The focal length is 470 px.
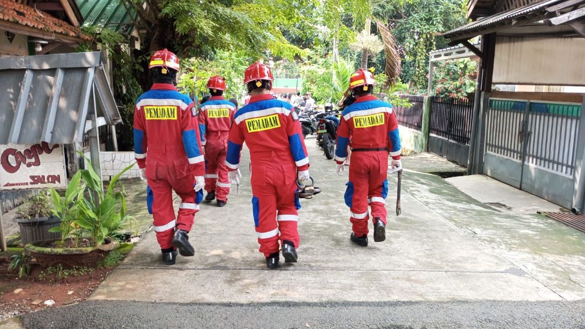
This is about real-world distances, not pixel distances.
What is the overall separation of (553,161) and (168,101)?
6222mm

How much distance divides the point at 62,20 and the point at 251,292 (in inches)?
274

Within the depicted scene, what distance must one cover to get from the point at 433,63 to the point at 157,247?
13422 millimetres

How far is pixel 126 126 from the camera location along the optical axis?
11.2m

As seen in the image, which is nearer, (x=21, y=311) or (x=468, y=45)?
(x=21, y=311)

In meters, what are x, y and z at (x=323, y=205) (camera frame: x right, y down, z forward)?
(0.47, 0.63, 7.13)

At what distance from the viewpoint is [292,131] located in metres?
4.44

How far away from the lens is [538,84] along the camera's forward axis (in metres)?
10.9

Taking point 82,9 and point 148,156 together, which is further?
point 82,9

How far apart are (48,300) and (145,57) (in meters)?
6.98

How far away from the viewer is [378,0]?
21.5 m

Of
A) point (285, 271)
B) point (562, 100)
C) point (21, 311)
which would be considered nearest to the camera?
point (21, 311)

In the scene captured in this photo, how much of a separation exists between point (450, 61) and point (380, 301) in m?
17.3

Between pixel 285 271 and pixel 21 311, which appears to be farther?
pixel 285 271

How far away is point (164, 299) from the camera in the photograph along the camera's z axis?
3867mm

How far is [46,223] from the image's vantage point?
4809 millimetres

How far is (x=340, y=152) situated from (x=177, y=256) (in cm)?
211

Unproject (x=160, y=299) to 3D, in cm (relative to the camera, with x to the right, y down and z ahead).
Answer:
(-109, 112, 386)

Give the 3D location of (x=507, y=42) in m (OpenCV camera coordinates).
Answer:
(4.62, -2.63, 10.05)

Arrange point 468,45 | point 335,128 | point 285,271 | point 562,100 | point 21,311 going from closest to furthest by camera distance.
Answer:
point 21,311
point 285,271
point 562,100
point 468,45
point 335,128

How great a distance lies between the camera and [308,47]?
3055 centimetres

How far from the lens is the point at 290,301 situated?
384 centimetres

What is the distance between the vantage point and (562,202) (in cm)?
723
